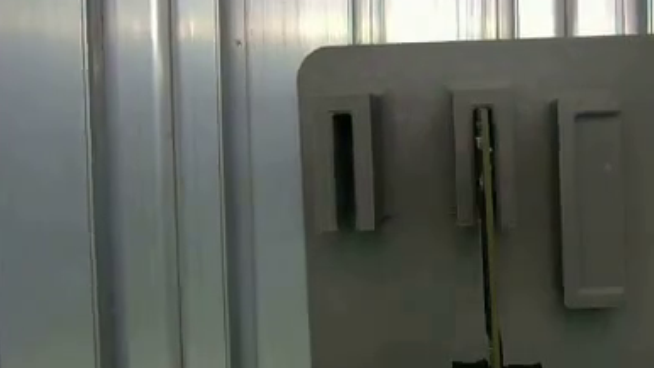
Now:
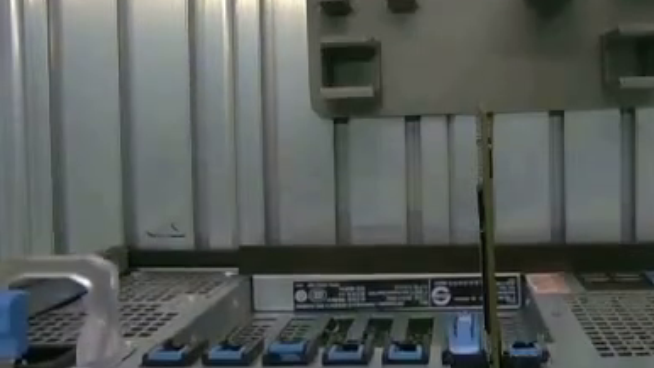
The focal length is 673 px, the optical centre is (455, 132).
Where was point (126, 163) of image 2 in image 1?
out of view
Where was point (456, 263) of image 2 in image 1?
out of view
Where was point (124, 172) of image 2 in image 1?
out of view
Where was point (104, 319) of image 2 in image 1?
out of view
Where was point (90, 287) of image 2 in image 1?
out of view
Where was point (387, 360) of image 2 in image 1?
out of view
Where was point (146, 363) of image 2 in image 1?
out of view
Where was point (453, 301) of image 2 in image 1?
out of view
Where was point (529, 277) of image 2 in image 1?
out of view
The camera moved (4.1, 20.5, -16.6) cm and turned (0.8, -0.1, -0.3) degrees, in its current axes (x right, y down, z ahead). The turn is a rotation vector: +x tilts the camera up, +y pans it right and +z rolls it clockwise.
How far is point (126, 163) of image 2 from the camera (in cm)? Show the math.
Same point in image 1: out of view, so can't triangulate
Depth by eye ≈ 37.1 cm
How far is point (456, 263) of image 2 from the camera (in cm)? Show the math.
Same point in image 1: out of view, so can't triangulate
Depth by eye ≈ 35.4 cm
